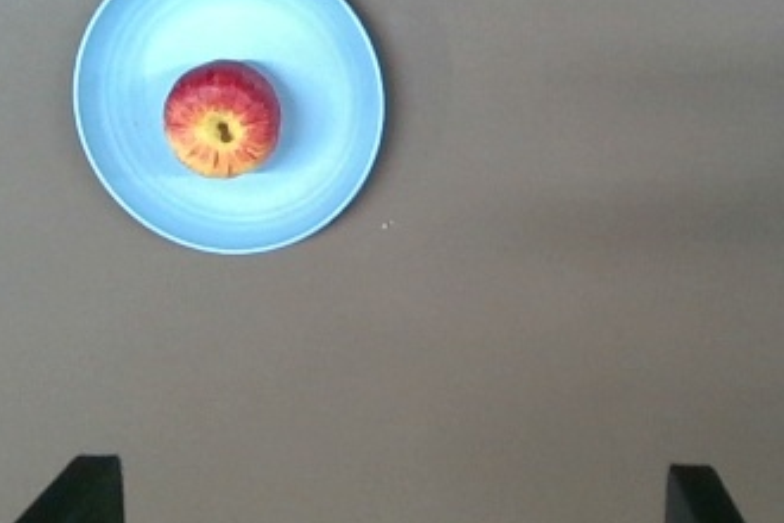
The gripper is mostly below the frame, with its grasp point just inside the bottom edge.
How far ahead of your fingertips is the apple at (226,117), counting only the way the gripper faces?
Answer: 15.3 in.
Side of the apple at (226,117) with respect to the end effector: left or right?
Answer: Left.
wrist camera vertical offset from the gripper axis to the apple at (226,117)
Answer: 2.3 in up.
